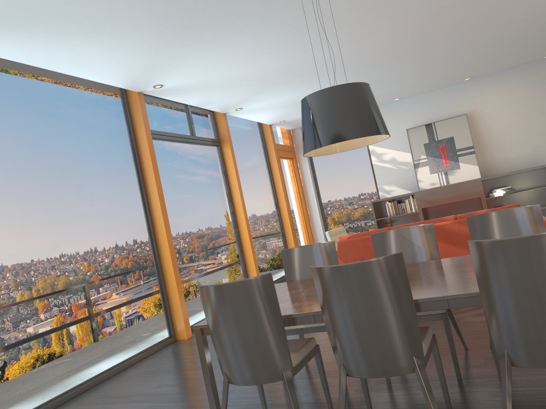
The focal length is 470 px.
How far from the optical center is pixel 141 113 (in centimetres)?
593

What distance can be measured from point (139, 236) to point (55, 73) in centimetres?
205

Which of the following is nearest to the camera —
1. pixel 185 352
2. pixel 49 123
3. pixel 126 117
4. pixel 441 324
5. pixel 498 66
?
pixel 441 324

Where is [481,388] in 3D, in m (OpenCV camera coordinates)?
(1.24, 1.12, 2.81)

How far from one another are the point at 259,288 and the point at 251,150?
688 cm

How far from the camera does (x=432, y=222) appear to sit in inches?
214

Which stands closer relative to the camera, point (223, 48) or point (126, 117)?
point (223, 48)

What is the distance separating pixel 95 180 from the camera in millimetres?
5237

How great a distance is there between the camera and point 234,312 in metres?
2.50

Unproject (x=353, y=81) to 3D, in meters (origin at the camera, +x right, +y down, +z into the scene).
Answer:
(1.30, -1.93, 7.66)

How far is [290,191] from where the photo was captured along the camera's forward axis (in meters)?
10.4

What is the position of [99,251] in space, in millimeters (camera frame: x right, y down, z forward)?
(-1858, 551, 5077)

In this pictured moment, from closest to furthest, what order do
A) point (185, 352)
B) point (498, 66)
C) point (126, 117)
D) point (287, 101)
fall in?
point (185, 352), point (126, 117), point (287, 101), point (498, 66)

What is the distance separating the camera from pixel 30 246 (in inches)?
170

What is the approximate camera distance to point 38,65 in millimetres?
4537

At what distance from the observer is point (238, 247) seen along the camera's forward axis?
7909mm

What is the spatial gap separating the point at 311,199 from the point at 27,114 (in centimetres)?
712

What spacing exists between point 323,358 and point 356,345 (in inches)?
71.1

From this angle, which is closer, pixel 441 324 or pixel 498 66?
pixel 441 324

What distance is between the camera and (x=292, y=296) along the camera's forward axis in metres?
3.12

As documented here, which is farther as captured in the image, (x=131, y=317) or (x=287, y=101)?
(x=287, y=101)

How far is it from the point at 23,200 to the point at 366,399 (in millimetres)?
3449

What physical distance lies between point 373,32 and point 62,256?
4.24 metres
